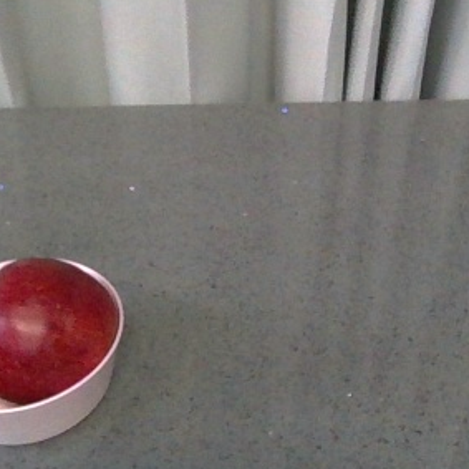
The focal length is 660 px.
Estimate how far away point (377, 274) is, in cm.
48.5
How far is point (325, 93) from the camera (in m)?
0.724
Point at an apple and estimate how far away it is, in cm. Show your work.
Position in the image: (52, 320)
Opposite edges: (35, 259), (64, 388)
Apparent size = sqrt((64 - 35)^2 + (388 - 259)^2) = 132 px
Actual size ≈ 7.3 cm
Distance = focal length * actual size / apparent size = 660 * 7.3 / 132 = 36.5 cm
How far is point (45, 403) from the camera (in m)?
0.341
